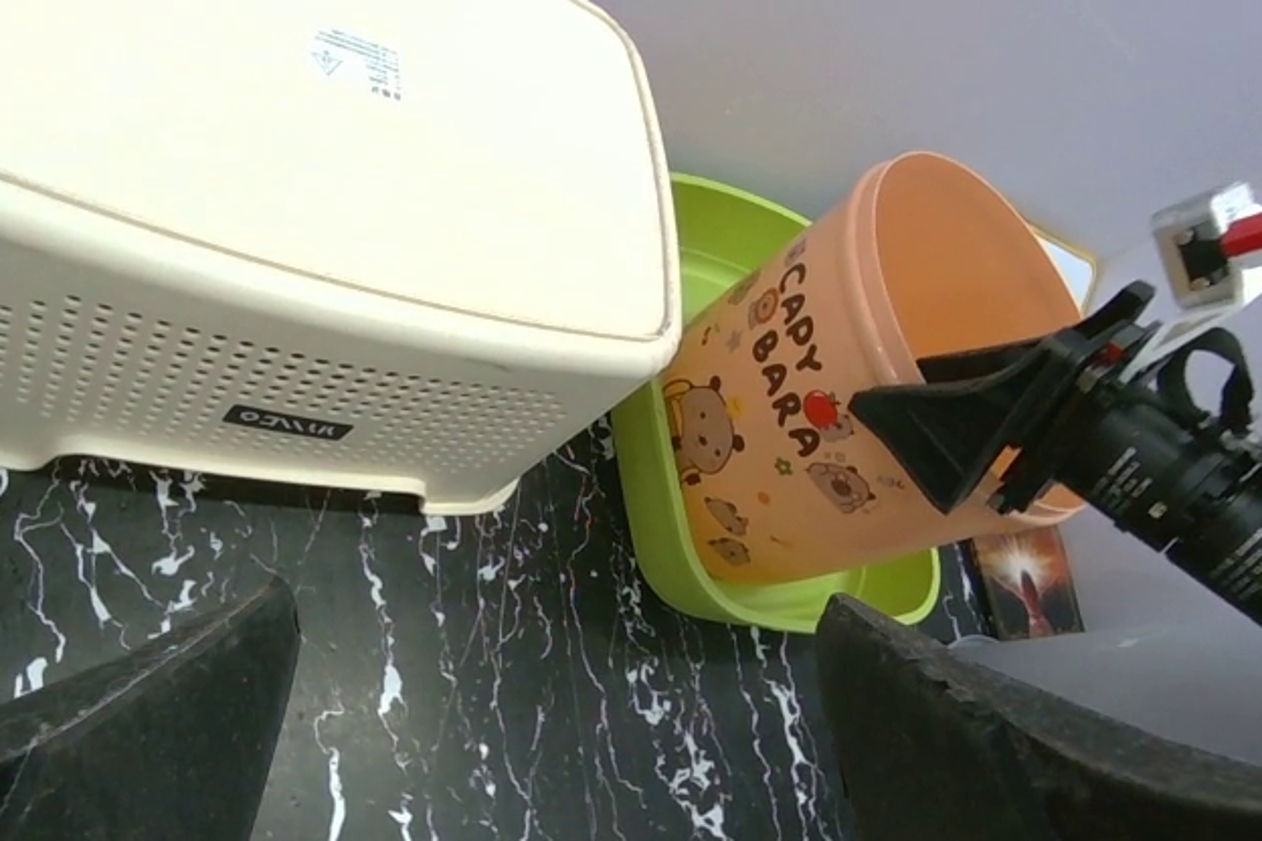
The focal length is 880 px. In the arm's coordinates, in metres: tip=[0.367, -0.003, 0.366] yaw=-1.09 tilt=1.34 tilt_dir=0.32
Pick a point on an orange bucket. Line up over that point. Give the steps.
Orange bucket: at (793, 433)
Spot straight below the gripper: (142, 777)
Offset right in the picture ≈ 0.280 m
Offset up in the picture ≈ 0.193 m
Picture right, in the arm's axes = (cos(yaw), sin(yaw)) = (cos(-1.09), sin(-1.09)) = (0.462, -0.887)
Picture up, in the arm's axes = (-sin(yaw), cos(yaw)) = (0.887, 0.462)
Move = offset right × picture right + offset up × picture up = 0.280 × (0.462, -0.887) + 0.193 × (0.887, 0.462) = (0.301, -0.159) m
Target = tip + move = (0.367, -0.003) + (0.301, -0.159) = (0.668, -0.162) m
Distance to move = √(0.301² + (-0.159)²) = 0.340 m
Lined up before the move (within 0.02 m)? 0.340 ≥ 0.02, so no
